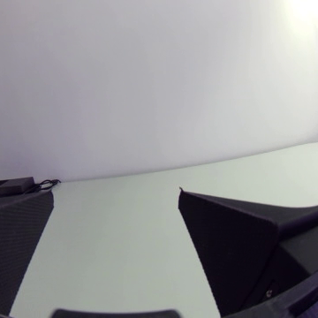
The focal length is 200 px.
Judging by eye, the spot at pixel (110, 210) is 20.6 inches from the camera.
The distance between the lens and the spot at pixel (3, 120) is 27.5 inches.
The camera sees the spot at pixel (12, 30) at a depth of 23.3 inches.
From the viewpoint of this photo, the spot at pixel (98, 136) is 29.9 inches away.
The z-distance from the camera to the spot at pixel (171, 309) is 8.5 inches.
The camera depth at the spot at pixel (85, 42) is 25.8 inches.
The distance from the spot at pixel (85, 42) to the spot at pixel (258, 82) is 28.9 inches.
Going straight from the spot at pixel (98, 136) to the spot at pixel (110, 210) covers 13.6 inches.
